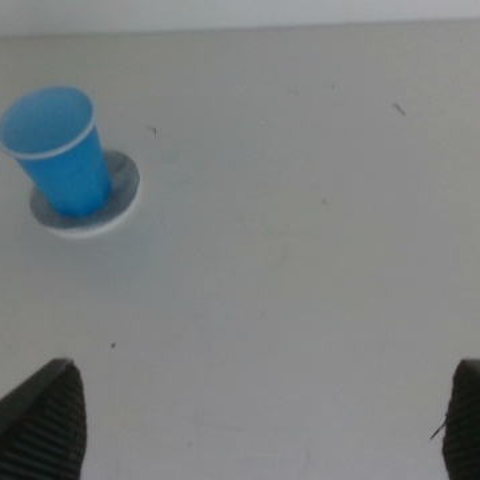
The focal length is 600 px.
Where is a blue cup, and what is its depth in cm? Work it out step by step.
Position in the image: (47, 135)
Edges: (22, 97), (108, 195)
Span in the image = sqrt((108 - 22)**2 + (195 - 97)**2) = 130 px
Real span ~ 9.3 cm
Distance = focal length * real span / span in the image = 600 * 9.3 / 130 = 42.9 cm
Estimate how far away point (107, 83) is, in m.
0.553
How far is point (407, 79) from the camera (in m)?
0.533
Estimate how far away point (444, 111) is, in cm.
50.5
